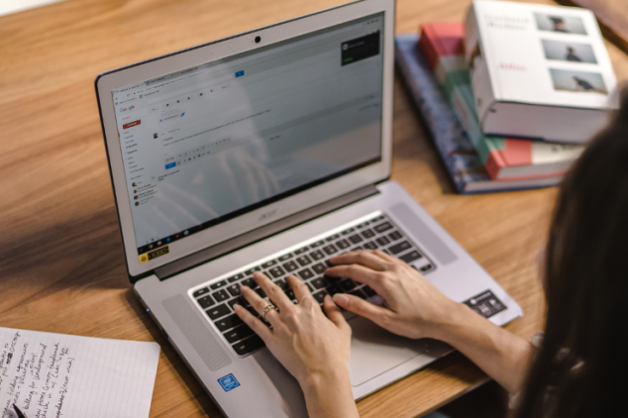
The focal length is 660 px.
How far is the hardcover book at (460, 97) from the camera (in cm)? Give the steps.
Edges: (422, 25), (565, 172)
Physical span ≈ 32.9 cm
Span in pixels = √((565 - 422)² + (172 - 25)²) = 205 px
Distance = focal length · physical span / span in pixels = 660 · 32.9 / 205 = 105.9 cm
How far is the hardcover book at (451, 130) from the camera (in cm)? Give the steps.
Edges: (397, 34), (552, 186)
Physical span ≈ 36.7 cm
Span in pixels = √((552 - 397)² + (186 - 34)²) = 217 px
Distance = focal length · physical span / span in pixels = 660 · 36.7 / 217 = 111.6 cm
